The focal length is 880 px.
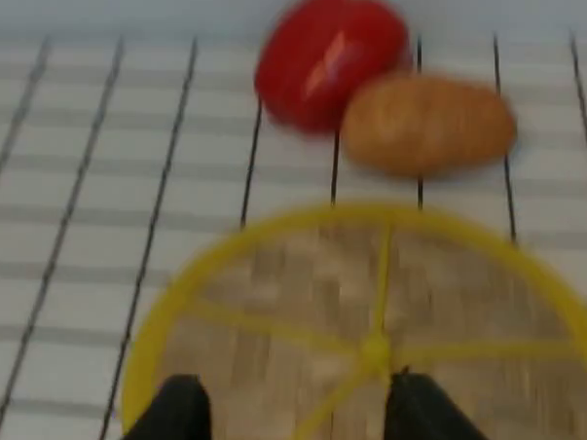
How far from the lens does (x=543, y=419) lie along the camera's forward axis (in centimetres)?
37.3

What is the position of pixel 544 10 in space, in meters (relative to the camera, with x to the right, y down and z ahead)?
(0.152, -0.127, 0.535)

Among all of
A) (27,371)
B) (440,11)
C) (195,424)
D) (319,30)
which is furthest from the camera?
(440,11)

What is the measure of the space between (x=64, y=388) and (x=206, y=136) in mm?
173

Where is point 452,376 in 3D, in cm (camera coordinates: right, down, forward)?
(6.9, 6.9, 38.6)

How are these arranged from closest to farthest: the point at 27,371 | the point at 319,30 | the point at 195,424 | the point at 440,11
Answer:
the point at 195,424
the point at 27,371
the point at 319,30
the point at 440,11

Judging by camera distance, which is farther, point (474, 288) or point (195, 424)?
point (474, 288)

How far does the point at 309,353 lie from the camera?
0.385 meters

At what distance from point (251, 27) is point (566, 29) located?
19.4 centimetres

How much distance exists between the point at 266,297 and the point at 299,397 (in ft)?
0.189

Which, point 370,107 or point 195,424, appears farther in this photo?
point 370,107

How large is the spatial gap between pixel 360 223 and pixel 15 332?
0.177 metres

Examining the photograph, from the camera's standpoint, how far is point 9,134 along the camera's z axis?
1.661ft

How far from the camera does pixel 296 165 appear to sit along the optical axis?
0.490m

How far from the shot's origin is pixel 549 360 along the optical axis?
392mm

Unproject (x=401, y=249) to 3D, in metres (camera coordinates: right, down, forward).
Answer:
(0.053, 0.015, 0.433)

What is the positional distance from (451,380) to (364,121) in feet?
0.457

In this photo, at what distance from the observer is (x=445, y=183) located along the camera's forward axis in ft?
1.569

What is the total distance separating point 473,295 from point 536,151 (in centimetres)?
12.1

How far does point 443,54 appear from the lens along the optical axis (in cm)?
54.9

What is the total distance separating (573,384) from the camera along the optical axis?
1.258 ft

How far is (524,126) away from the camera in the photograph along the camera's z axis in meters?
0.509
